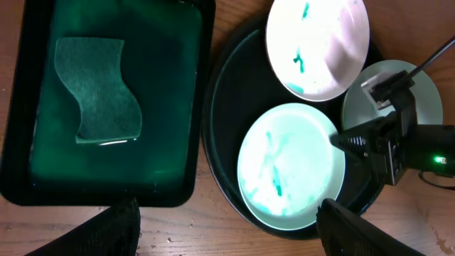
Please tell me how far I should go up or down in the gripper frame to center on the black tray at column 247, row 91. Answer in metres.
Move 0.027 metres down.
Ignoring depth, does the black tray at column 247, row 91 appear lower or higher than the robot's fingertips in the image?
The black tray at column 247, row 91 is higher in the image.
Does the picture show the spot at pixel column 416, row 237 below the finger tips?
Yes.
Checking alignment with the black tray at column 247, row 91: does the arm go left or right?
Right, no doubt.
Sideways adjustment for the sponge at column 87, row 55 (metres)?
Around 0.166 metres to the left.
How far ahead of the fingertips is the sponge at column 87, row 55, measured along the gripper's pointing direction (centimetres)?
Approx. 20.8 centimetres.
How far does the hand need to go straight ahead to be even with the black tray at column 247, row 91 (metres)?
About 0.253 metres.
